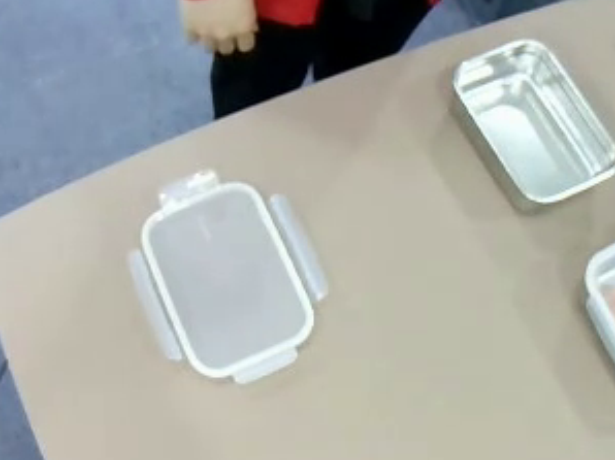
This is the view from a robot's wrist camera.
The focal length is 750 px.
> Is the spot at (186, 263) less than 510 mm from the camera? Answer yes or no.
no
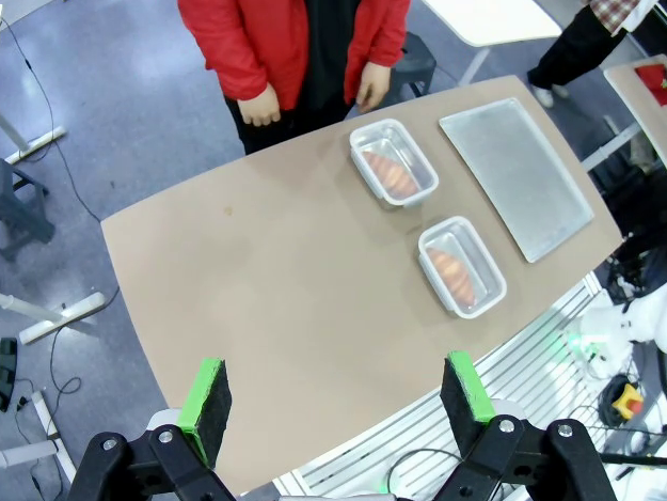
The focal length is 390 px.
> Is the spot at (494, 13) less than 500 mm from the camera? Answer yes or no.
no
